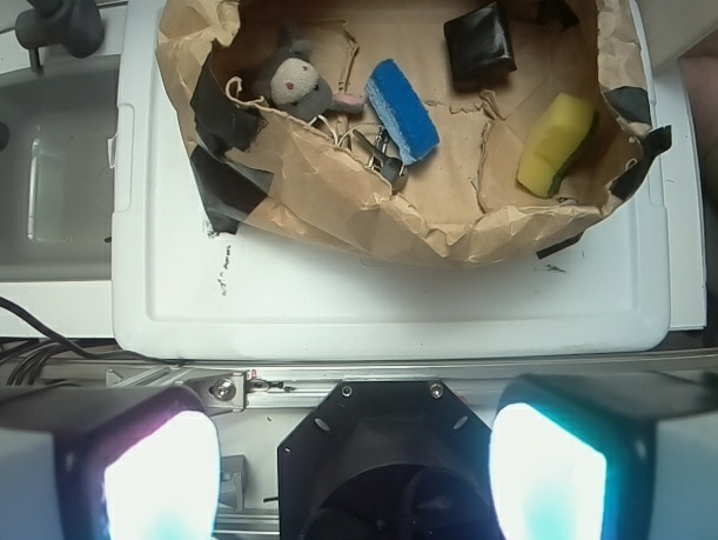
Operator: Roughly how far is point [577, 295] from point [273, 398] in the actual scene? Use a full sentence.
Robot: In the real scene, point [577, 295] and point [273, 398] are separated by 23.4 cm, point to point.
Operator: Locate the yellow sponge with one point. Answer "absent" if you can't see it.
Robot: [556, 144]
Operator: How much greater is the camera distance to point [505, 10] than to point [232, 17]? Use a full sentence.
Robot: The depth gap between point [232, 17] and the farther point [505, 10] is 10.4 cm.
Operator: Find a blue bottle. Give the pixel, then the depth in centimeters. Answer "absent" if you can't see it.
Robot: absent
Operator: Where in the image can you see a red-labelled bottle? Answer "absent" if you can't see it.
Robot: absent
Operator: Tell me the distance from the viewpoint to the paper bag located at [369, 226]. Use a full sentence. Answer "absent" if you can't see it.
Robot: The depth at the paper bag located at [369, 226] is 17.4 cm.
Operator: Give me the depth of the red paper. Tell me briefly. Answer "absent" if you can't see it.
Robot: absent
